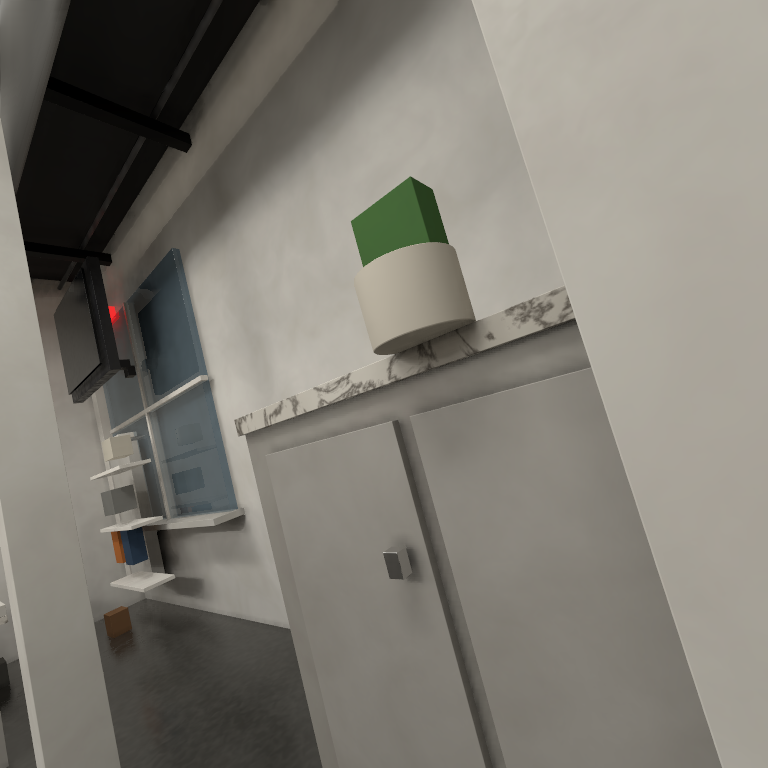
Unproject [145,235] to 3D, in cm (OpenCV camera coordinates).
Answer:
(-226.5, -141.0, 367.0)

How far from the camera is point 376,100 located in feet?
6.293

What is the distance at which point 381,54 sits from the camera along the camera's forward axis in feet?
6.156

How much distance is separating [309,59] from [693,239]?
8.571 ft

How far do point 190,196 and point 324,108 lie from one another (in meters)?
1.557

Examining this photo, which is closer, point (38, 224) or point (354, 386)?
point (354, 386)

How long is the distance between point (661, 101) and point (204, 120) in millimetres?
3466

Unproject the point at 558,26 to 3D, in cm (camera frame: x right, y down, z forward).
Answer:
(15.9, -32.7, 35.3)

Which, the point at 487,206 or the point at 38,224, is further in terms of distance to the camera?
the point at 38,224

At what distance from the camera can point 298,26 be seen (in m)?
2.200

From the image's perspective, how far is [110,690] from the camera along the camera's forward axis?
102.36 inches

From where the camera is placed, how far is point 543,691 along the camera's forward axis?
0.853 meters

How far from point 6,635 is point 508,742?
4.974m

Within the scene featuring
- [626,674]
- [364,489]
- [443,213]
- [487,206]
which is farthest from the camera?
[443,213]

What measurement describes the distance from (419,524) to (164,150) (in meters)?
3.795

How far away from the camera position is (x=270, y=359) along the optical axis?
263.9 cm

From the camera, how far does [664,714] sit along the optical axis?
714mm

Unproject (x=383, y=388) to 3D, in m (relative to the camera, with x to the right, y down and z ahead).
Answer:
(-0.001, 0.013, 1.093)

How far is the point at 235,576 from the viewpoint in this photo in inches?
125.81

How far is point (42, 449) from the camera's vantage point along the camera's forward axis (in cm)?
153.8

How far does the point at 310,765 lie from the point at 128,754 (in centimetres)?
107.8

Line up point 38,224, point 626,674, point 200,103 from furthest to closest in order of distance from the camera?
point 38,224 > point 200,103 > point 626,674

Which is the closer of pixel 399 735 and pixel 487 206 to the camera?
pixel 399 735
